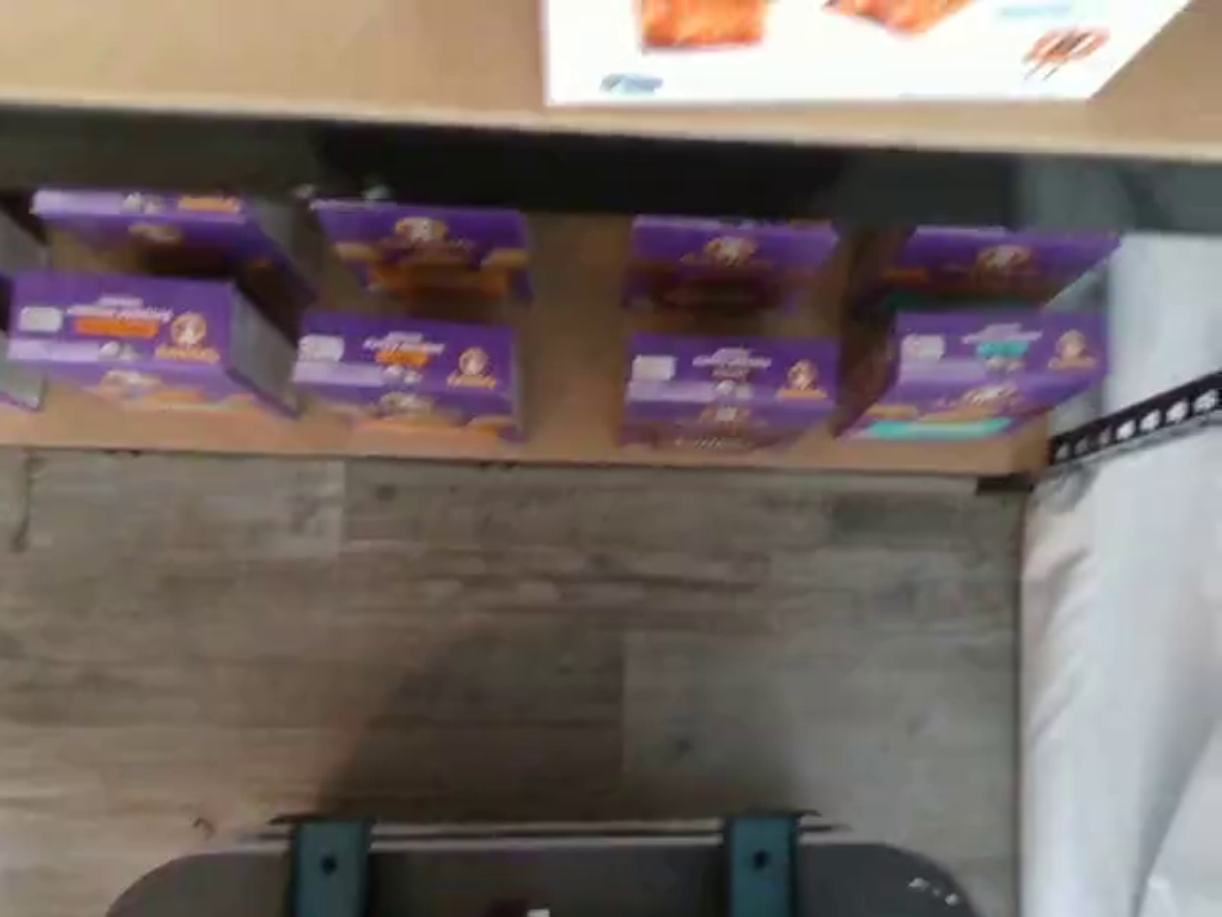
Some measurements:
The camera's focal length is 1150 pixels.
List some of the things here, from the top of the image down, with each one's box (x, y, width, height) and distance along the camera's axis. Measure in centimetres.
white food box: [542, 0, 648, 105]; 26.8 cm
purple snack box: [31, 189, 294, 120]; 82.4 cm
purple snack box: [313, 201, 220, 101]; 82.5 cm
purple snack box: [0, 214, 46, 197]; 89.3 cm
purple snack box: [624, 216, 214, 95]; 82.9 cm
purple snack box: [869, 227, 250, 82]; 83.1 cm
white plastic sheet: [1022, 237, 200, 680]; 94.8 cm
purple snack box: [8, 271, 288, 142]; 73.3 cm
purple snack box: [294, 311, 227, 128]; 73.8 cm
purple snack box: [846, 311, 261, 130]; 75.2 cm
purple snack box: [622, 332, 216, 119]; 74.3 cm

